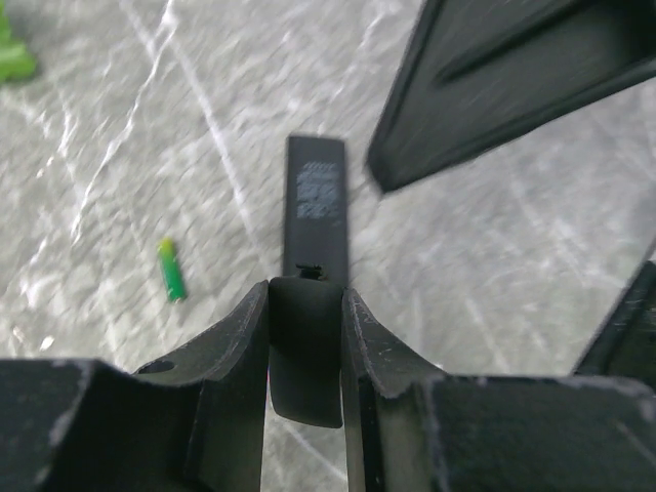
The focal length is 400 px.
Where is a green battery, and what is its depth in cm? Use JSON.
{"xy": [171, 274], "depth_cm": 25.9}
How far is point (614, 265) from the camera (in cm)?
32.2
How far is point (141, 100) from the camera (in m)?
0.315
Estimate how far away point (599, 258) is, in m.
0.322
